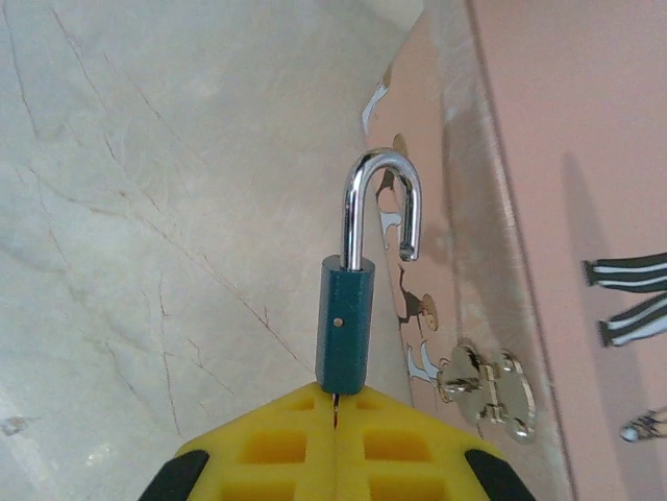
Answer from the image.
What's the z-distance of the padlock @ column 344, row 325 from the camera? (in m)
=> 0.077
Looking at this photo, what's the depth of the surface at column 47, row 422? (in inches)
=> 5.6
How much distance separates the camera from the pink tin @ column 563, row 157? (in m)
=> 0.101
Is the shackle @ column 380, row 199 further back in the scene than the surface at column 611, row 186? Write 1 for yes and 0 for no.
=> 1
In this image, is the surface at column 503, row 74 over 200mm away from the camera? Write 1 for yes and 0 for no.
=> 0
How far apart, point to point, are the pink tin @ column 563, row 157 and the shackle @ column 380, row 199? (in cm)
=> 8.4
